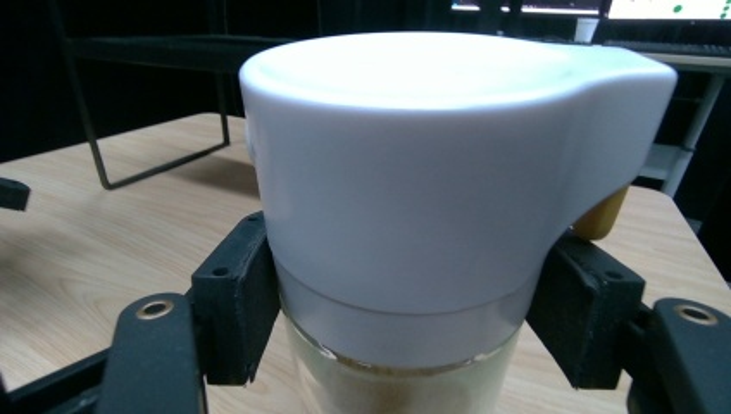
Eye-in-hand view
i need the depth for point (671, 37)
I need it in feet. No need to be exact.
4 ft
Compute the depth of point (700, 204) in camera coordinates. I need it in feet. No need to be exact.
4 ft
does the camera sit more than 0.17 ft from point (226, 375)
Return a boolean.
true
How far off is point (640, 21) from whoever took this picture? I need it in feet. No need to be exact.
4 ft
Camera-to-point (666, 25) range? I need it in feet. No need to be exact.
4 ft
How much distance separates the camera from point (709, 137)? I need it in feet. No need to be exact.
4 ft
